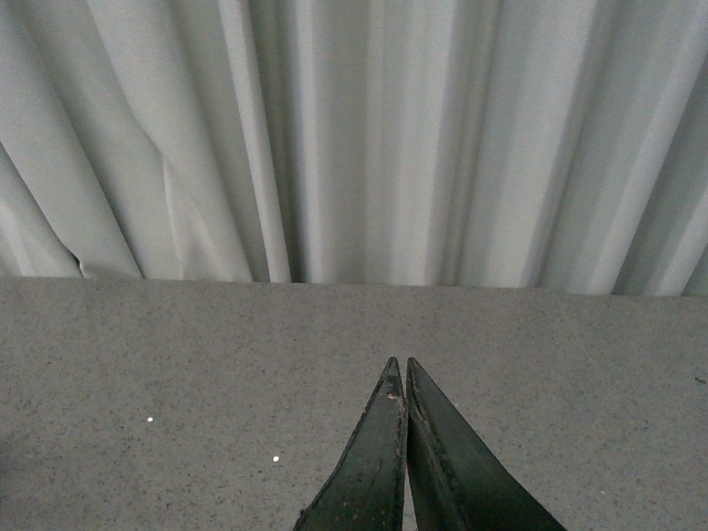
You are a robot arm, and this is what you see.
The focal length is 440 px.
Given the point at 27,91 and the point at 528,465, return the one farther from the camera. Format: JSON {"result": "point at 27,91"}
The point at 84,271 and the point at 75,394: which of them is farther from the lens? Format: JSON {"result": "point at 84,271"}
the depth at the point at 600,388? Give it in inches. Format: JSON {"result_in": 17.8}
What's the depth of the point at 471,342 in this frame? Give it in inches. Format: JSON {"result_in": 20.2}
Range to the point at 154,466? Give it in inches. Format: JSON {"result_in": 14.8}
